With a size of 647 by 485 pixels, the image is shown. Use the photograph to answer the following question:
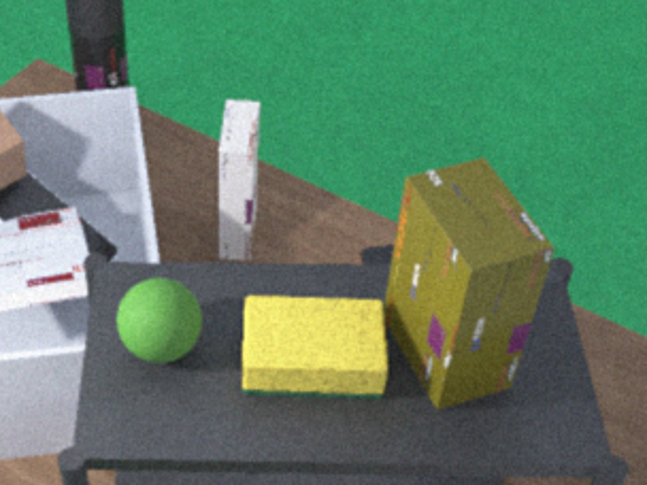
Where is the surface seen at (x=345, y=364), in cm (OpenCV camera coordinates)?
(1.6, 9.2, 84.8)

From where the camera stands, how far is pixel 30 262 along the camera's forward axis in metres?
1.165

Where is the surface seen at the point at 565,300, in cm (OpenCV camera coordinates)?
(19.9, 4.9, 96.1)

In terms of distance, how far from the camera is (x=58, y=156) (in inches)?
54.69

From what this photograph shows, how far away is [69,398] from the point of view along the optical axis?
1.112 m

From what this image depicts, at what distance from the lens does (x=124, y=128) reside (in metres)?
1.380

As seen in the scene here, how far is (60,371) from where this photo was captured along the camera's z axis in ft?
3.536

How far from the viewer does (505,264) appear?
0.769m

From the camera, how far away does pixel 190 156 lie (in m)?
1.518

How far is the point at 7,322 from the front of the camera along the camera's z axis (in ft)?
4.237
